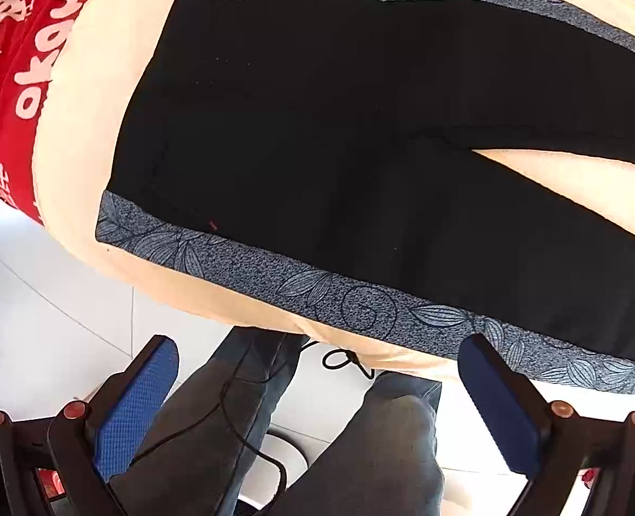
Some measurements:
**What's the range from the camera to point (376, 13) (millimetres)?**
approximately 254 millimetres

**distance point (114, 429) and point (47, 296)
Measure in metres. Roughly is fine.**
approximately 1.41 metres

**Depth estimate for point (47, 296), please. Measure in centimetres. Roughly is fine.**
approximately 102 centimetres

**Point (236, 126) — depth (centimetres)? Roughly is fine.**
approximately 26 centimetres

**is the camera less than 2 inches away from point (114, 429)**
no

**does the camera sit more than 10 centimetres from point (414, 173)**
yes

